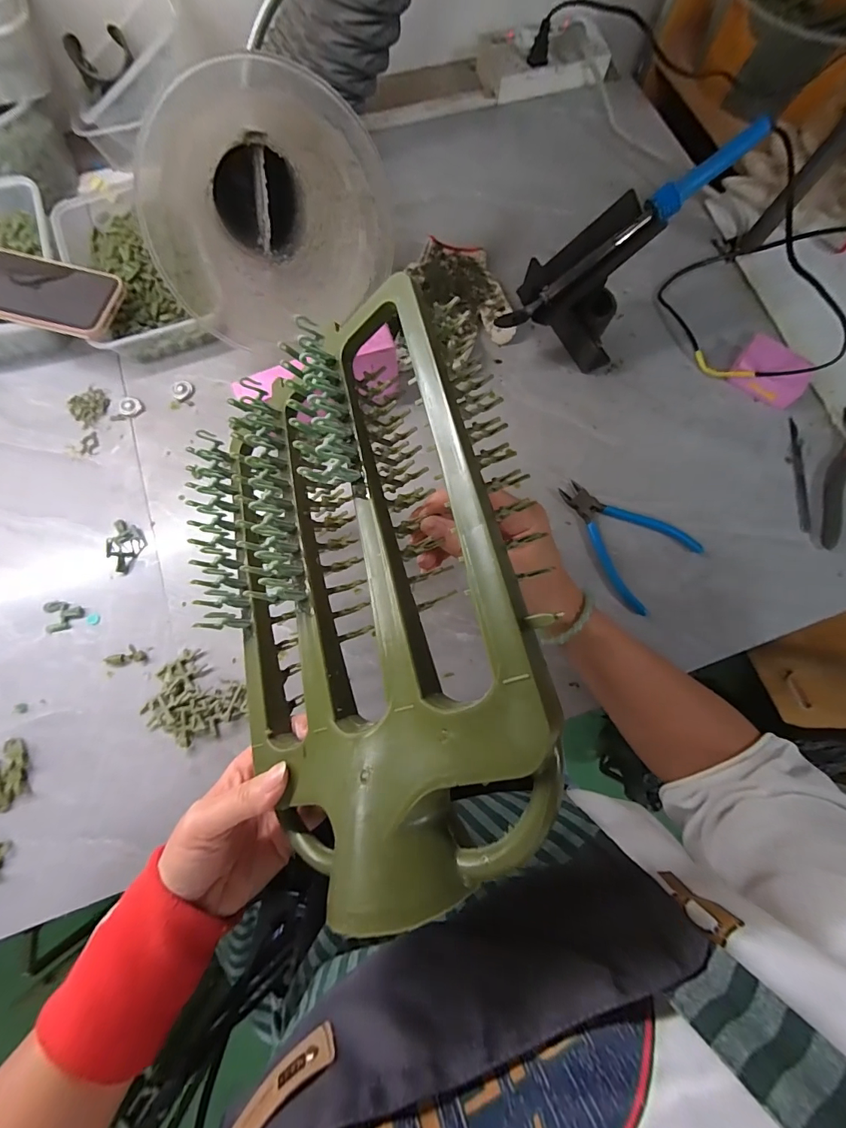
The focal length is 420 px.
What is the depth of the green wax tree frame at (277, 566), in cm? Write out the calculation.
Opposite edges: (309, 327), (422, 926)
Actual size across the line of sight ≈ 36.4 cm
Size in the image = √((422 - 309)² + (926 - 327)²) = 610 px
Depth = focal length × actual size / size in the image = 420 × 36.4 / 610 = 25.1 cm
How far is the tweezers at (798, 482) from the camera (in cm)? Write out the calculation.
Opposite edges: (790, 417), (804, 532)
Actual size across the line of sight ≈ 13.0 cm
Size in the image = √((804 - 790)² + (532 - 417)²) = 116 px
Depth = focal length × actual size / size in the image = 420 × 13.0 / 116 = 47.1 cm
